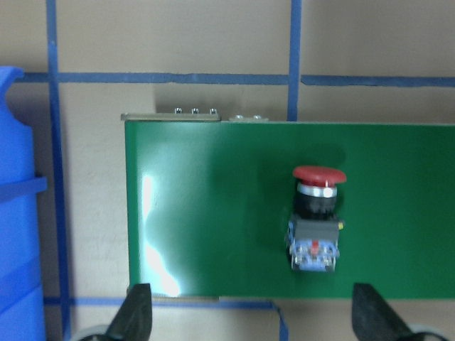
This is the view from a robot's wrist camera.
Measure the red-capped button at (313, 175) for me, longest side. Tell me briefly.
It comes to about 41 mm.

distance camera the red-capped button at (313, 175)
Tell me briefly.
262 mm from the camera.

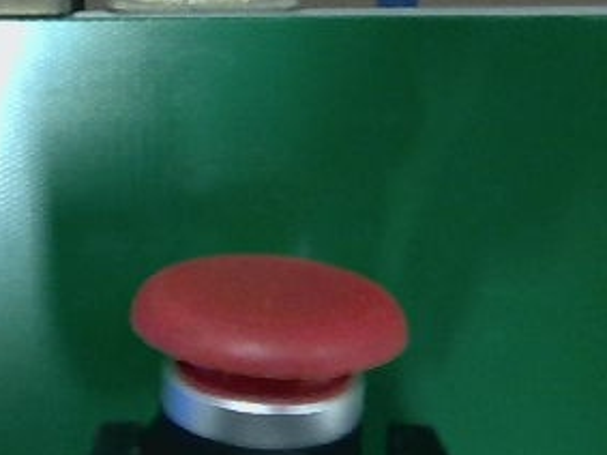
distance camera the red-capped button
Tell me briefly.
144 mm from the camera.

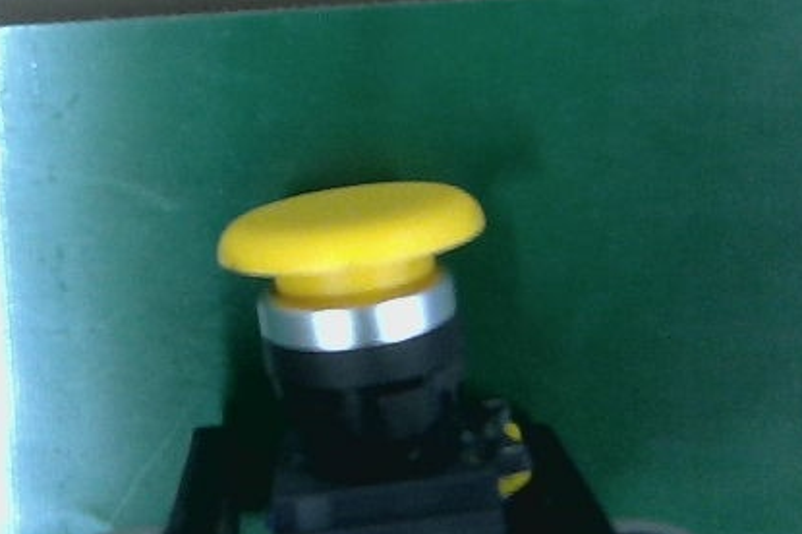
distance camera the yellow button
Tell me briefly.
131 mm from the camera.

